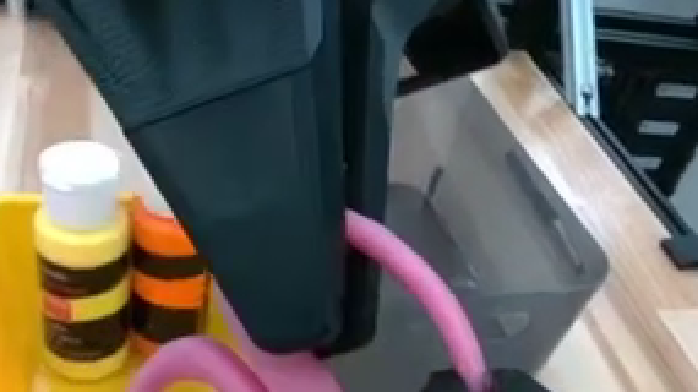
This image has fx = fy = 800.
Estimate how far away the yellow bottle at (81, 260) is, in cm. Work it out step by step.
Physical size ≈ 3.1 cm
Edges: (40, 260), (128, 260)
Apparent size = 128 - 40 = 88 px
Depth = focal length * physical size / apparent size = 800 * 3.1 / 88 = 28.2 cm
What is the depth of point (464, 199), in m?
0.470
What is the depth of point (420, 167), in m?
0.494
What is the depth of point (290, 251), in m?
0.110
